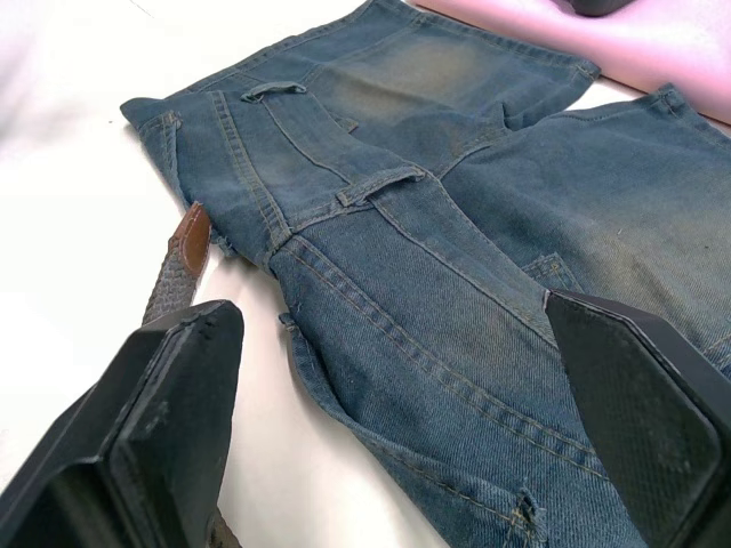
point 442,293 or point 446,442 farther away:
point 442,293
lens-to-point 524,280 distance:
227 millimetres
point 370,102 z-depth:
352 millimetres
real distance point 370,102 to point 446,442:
269 millimetres
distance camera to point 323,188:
269 millimetres
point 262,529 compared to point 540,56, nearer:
point 262,529
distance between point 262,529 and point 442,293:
124 millimetres
